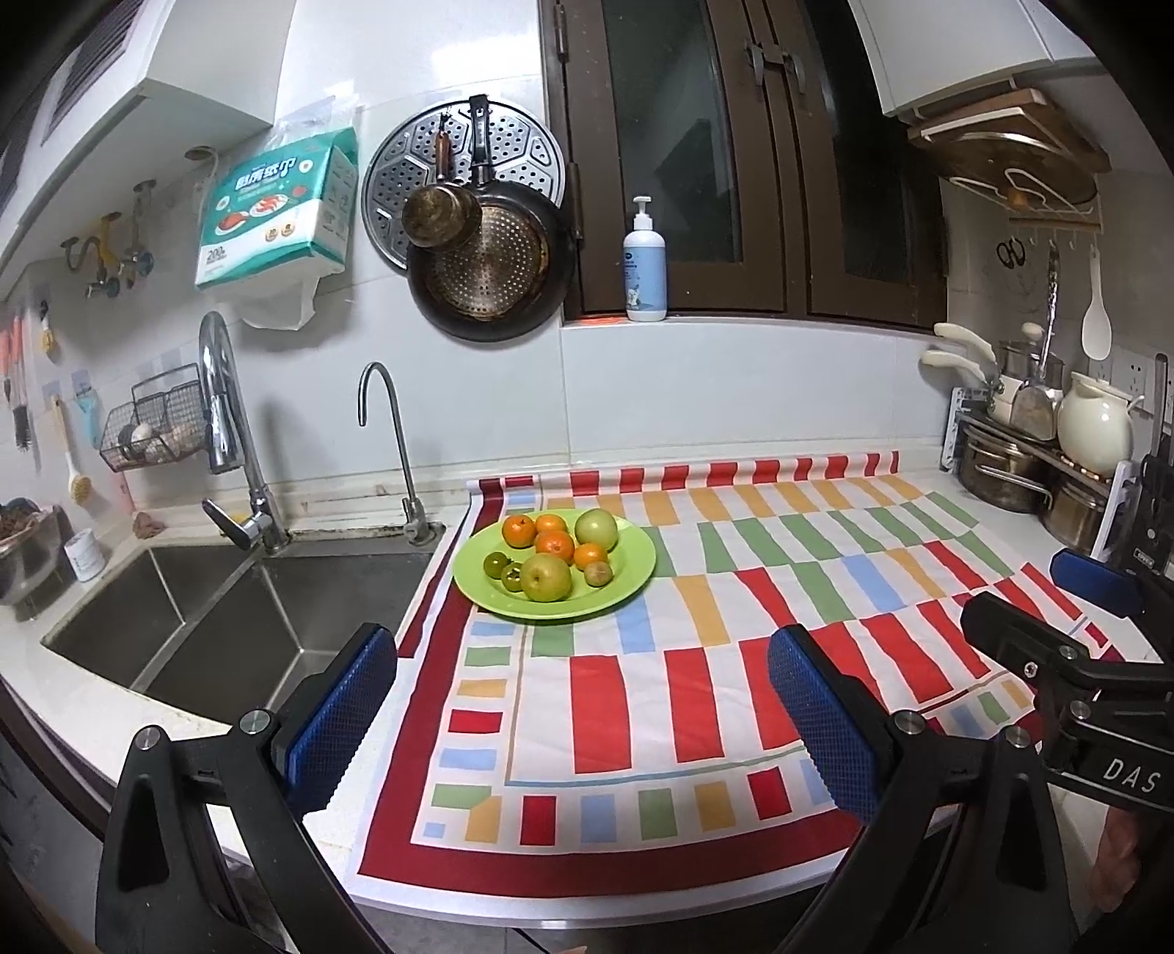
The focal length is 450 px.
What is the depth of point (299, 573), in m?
0.596
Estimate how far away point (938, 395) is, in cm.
63.5
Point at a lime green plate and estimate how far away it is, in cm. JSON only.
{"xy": [633, 558], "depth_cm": 48.3}
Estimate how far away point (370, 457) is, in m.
0.663
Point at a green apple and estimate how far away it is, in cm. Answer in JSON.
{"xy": [544, 574], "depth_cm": 41.4}
